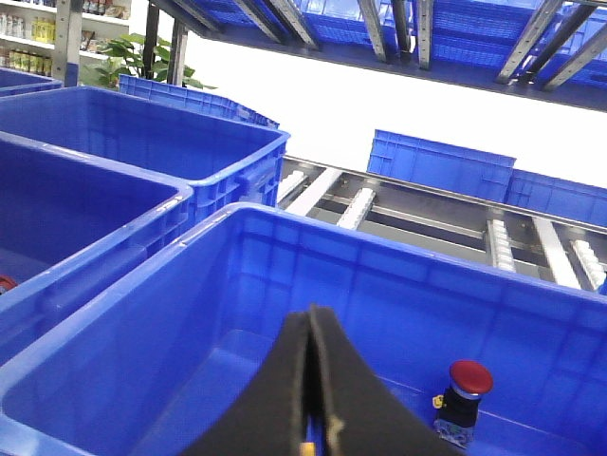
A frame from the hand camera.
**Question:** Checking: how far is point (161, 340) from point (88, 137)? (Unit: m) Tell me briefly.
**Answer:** Point (161, 340) and point (88, 137) sit about 0.628 meters from each other.

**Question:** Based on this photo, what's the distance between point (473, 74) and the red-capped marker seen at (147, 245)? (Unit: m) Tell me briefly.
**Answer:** I don't see any red-capped marker in this image.

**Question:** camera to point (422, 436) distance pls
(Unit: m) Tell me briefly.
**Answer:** The camera is separated from point (422, 436) by 0.065 meters.

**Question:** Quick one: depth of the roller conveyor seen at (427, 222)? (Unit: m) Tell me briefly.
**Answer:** From the viewpoint of this photo, the roller conveyor seen at (427, 222) is 0.953 meters away.

